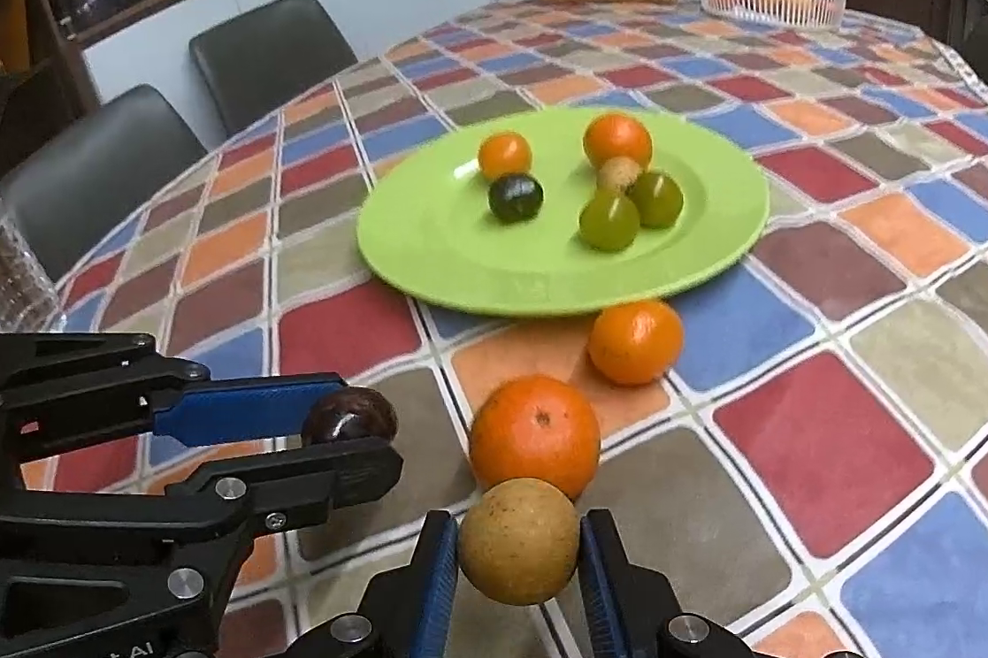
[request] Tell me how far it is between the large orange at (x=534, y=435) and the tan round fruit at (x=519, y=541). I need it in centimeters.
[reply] 5 centimeters
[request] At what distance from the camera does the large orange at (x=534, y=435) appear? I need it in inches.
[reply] 6 inches
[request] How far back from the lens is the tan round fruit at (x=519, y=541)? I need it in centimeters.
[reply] 10 centimeters
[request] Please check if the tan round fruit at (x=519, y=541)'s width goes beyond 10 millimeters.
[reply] yes
